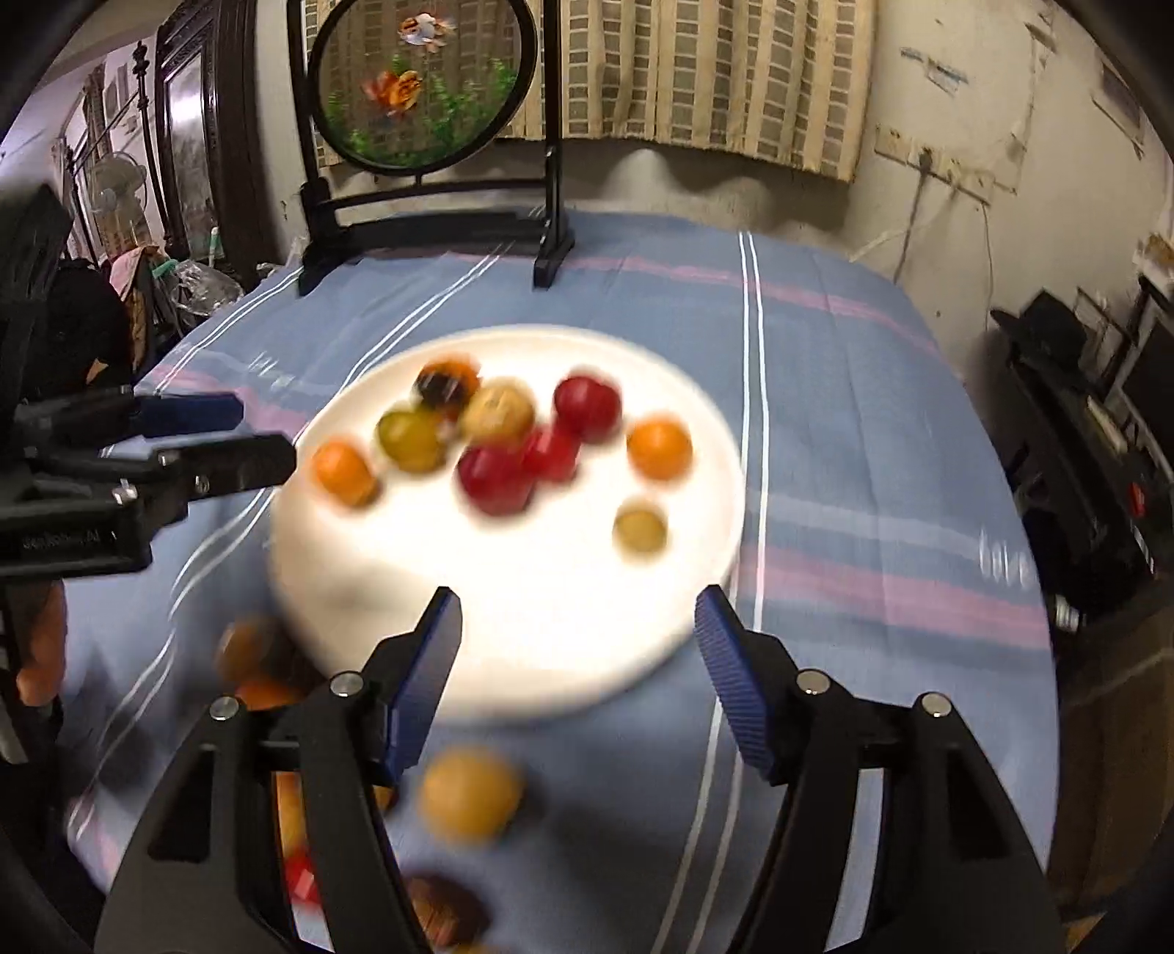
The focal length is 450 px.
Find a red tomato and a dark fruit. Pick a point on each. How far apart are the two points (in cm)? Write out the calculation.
Red tomato: at (588, 405), depth ≈ 24.9 cm
Dark fruit: at (552, 448), depth ≈ 23.4 cm
Difference across the image ≈ 3.2 cm
Depth difference = 24.9 − 23.4 = 1.5 cm
Distance = √(difference across the image² + depth difference²) = √(3.2² + 1.5²) = 3.5 cm
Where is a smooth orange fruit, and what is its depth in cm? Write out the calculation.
Location: (658, 442)
Opposite edges: (627, 448), (692, 448)
Span in pixels = 692 − 627 = 65 px
Physical span ≈ 3.4 cm
Distance from the camera = focal length × physical span / span in pixels = 450 × 3.4 / 65 = 23.5 cm
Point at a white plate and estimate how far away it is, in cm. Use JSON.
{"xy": [569, 621], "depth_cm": 19.9}
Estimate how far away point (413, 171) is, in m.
0.421
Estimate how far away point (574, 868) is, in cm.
12.6
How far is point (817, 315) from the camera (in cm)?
37.3
